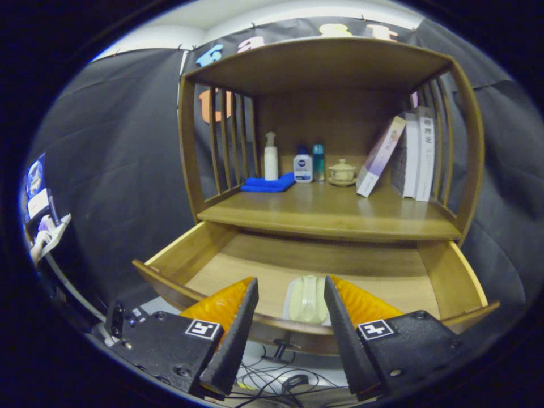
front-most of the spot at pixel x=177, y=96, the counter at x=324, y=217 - the counter at x=324, y=217
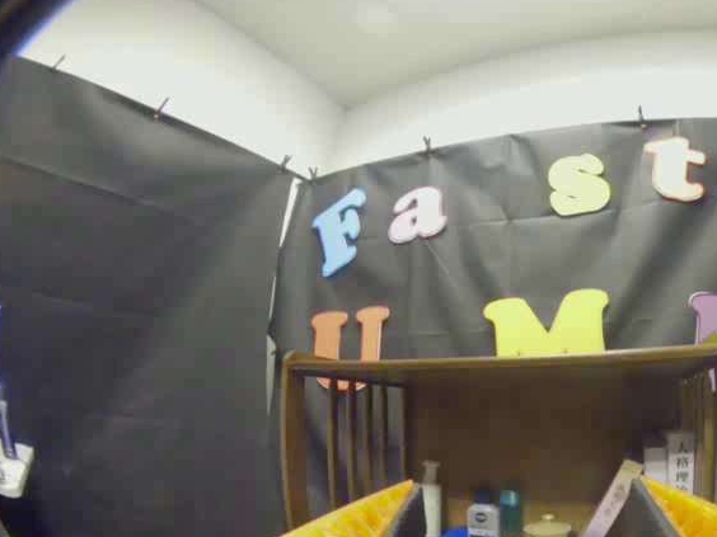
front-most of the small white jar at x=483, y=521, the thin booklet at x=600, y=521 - the thin booklet
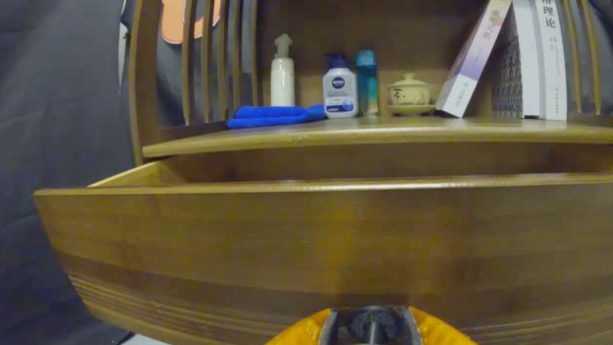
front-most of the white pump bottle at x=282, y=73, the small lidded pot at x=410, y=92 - the small lidded pot
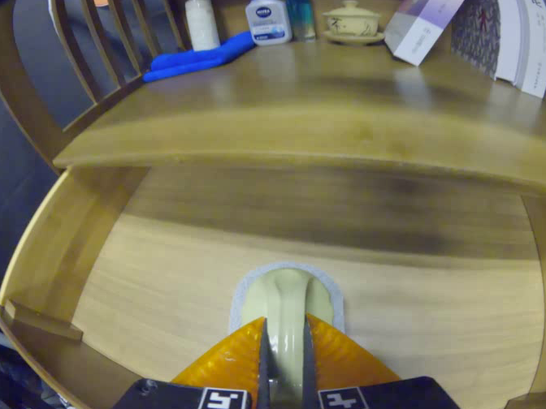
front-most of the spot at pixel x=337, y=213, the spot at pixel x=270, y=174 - the spot at pixel x=337, y=213
